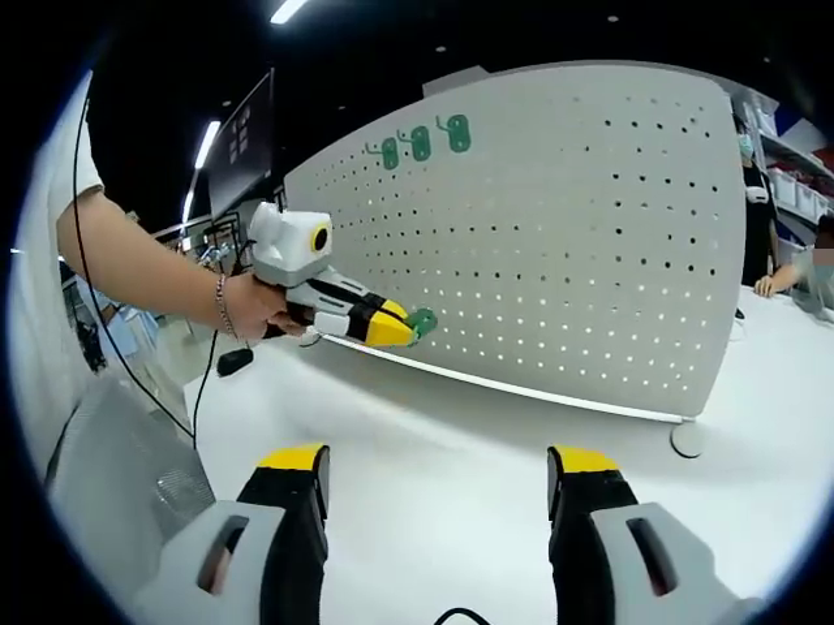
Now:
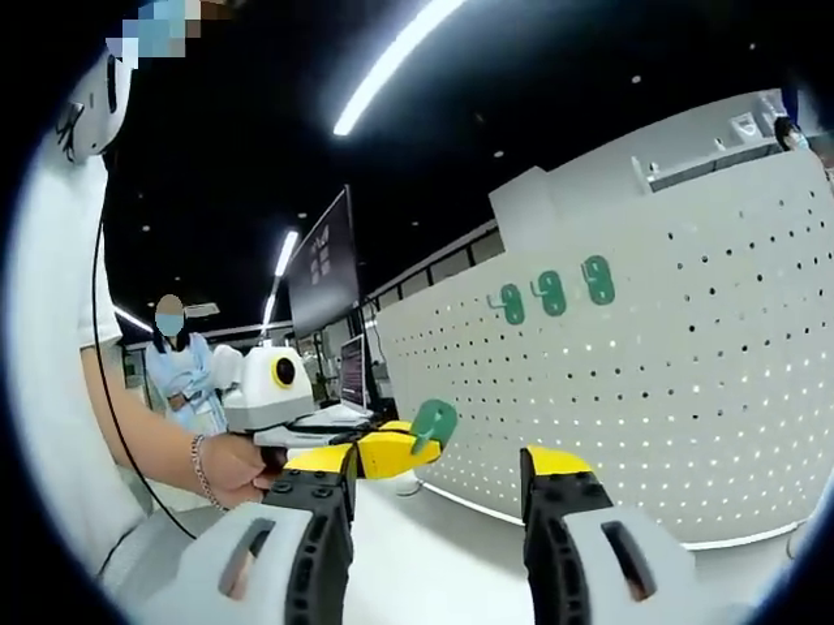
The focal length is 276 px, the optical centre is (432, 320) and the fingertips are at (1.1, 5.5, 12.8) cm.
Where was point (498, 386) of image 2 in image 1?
[376, 223]
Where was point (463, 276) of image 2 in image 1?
[354, 134]
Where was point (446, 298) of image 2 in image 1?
[339, 154]
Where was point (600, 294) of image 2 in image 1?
[458, 143]
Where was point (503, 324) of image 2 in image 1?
[381, 170]
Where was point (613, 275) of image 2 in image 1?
[471, 129]
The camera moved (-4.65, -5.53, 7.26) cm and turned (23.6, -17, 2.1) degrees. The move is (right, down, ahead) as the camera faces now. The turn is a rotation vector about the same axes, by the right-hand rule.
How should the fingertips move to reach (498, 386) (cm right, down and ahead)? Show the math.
Same point in image 1: (376, 223)
Lens distortion: too large to triangulate
Depth ≈ 32.5 cm
Right of the camera ≈ 8.1 cm
Down from the camera ≈ 8.1 cm
Offset = (right, down, depth) - fingertips = (8.1, 8.1, 32.5) - (1.1, 5.5, 12.8) = (7.0, 2.6, 19.7) cm
Between the fingers? no
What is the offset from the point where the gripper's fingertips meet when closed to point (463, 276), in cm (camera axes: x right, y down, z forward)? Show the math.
Same point in image 1: (354, 134)
Lens distortion: too large to triangulate
Depth ≈ 34.8 cm
Right of the camera = (x - centre x) · depth / focal length = (463 - 432) · 34.8 / 276 = 3.9 cm
Down from the camera = (y - centre y) · depth / focal length = (276 - 320) · 34.8 / 276 = -5.5 cm
Offset = (right, down, depth) - fingertips = (3.9, -5.5, 34.8) - (1.1, 5.5, 12.8) = (2.8, -11.0, 22.0) cm
Between the fingers? no
